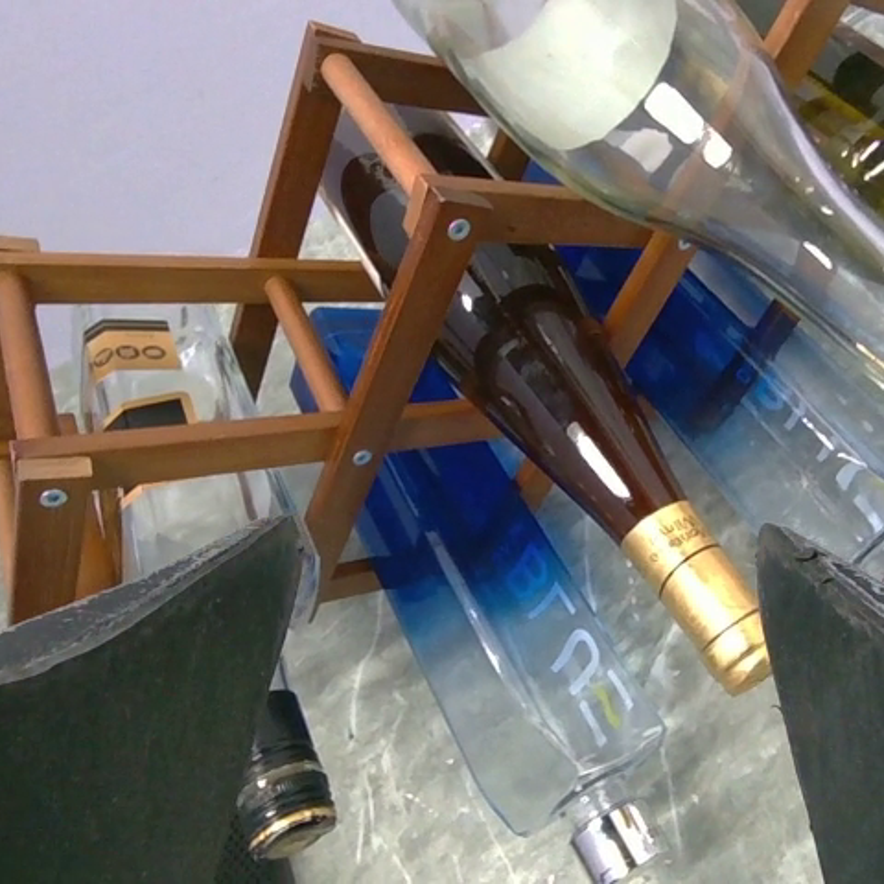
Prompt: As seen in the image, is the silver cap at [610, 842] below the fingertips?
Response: Yes.

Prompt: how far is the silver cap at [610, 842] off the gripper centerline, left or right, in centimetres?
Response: Roughly 2.6 centimetres right.

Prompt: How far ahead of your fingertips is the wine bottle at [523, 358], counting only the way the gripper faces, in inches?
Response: Around 5.5 inches forward.

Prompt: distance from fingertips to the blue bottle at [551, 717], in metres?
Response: Approximately 0.173 metres.

